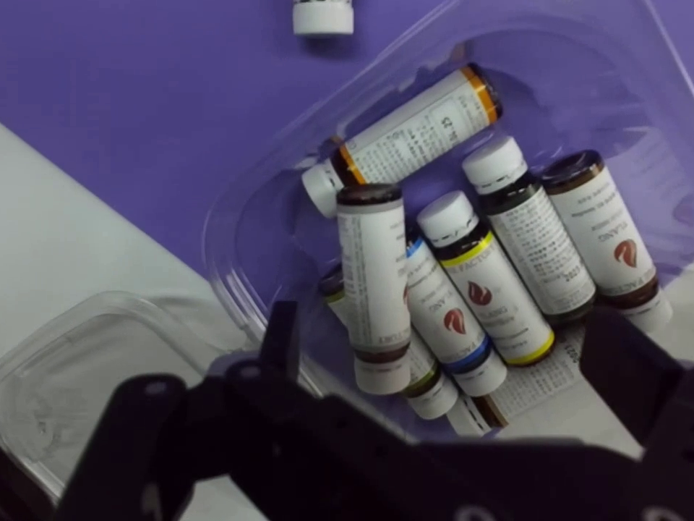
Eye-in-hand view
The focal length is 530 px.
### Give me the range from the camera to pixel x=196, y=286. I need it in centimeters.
Close to 24.5 centimeters.

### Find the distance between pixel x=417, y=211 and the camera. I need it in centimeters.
Around 22.2 centimeters.

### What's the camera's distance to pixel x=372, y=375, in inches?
I'd estimate 7.9 inches.

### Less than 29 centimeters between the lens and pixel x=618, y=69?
Yes.

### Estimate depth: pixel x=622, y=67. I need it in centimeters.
The depth is 20.9 centimeters.

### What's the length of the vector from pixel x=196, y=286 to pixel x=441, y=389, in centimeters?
It's about 12.0 centimeters.

